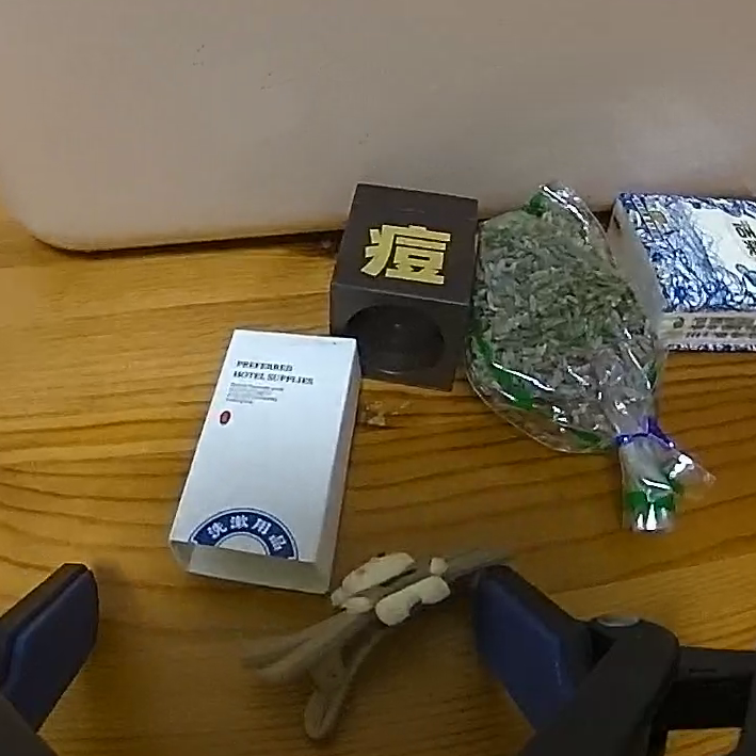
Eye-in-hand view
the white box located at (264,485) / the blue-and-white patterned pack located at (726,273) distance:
0.138 m.
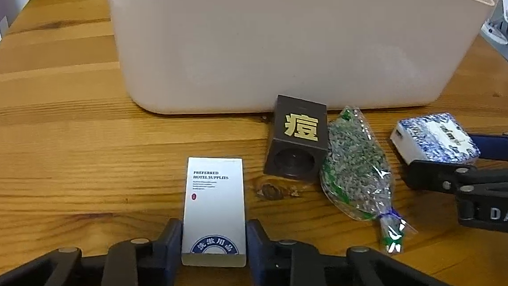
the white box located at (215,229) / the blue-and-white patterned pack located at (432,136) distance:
0.165 m.
